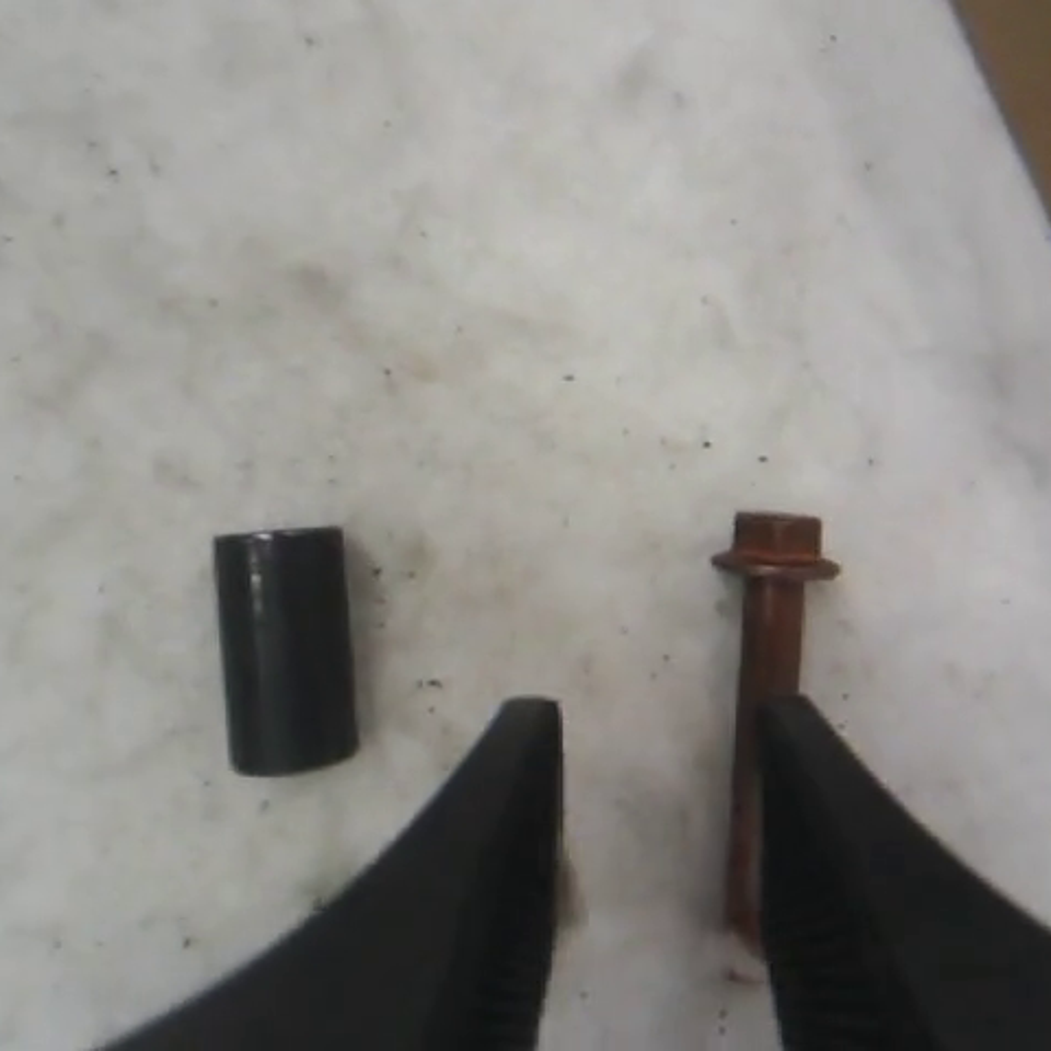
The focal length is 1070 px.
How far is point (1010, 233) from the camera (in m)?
0.189
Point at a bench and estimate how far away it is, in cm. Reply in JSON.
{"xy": [399, 263], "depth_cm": 16.8}
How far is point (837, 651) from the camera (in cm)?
18.1
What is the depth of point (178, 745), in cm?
16.1
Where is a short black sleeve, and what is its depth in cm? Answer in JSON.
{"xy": [290, 649], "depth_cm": 15.0}
